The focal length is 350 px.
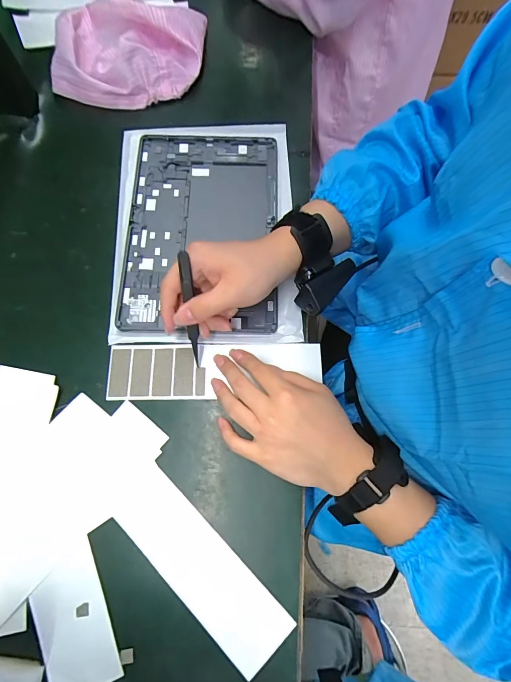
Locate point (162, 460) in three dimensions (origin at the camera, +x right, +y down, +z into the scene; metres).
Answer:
(-0.088, 0.115, 0.326)

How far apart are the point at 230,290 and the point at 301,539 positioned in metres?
0.233

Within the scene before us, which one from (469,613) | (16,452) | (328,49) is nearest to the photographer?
(469,613)

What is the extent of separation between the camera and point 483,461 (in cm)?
20.8

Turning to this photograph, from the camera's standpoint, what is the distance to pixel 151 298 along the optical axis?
0.380 m

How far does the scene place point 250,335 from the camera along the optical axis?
1.202ft

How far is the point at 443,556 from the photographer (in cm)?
26.3

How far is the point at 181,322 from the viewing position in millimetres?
318

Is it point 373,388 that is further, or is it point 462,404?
point 373,388

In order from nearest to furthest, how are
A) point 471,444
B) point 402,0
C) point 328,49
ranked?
point 471,444, point 402,0, point 328,49

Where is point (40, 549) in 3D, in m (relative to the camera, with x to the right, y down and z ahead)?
(-0.191, 0.185, 0.302)

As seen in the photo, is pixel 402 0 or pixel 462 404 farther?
pixel 402 0

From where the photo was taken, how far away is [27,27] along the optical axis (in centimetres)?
52.2

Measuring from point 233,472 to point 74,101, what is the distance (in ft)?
1.638

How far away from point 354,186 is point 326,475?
0.890ft

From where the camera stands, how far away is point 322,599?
0.741 metres

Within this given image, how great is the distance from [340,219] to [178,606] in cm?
38.0

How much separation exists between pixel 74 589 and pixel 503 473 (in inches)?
13.65

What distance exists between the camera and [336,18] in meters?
0.489

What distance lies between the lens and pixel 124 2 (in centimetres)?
48.1

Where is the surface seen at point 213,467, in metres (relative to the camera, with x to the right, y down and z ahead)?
(-0.039, 0.122, 0.325)

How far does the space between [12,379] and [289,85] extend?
0.562 m

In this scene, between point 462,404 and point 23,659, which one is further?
point 23,659
